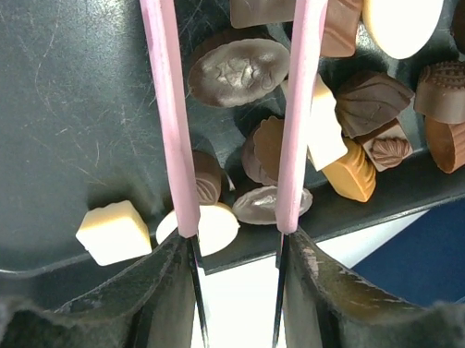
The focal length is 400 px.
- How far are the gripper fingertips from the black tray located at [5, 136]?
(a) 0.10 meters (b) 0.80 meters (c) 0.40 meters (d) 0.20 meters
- a
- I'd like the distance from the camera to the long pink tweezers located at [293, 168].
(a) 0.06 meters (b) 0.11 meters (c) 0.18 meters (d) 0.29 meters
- b
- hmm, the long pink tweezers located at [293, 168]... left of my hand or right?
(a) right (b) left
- a
